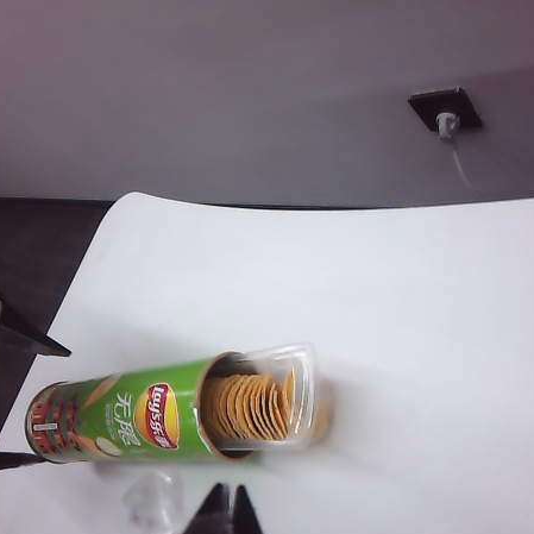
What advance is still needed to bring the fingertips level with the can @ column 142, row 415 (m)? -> In the gripper's forward direction, the gap from the tips to the can @ column 142, row 415 measures 0.19 metres.
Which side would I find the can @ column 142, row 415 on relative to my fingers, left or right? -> In this image, the can @ column 142, row 415 sits on the gripper's left.
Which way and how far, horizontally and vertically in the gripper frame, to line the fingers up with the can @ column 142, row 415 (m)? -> Aligning the claw with the can @ column 142, row 415 in the tool frame takes 0.08 metres left and 0.17 metres down.
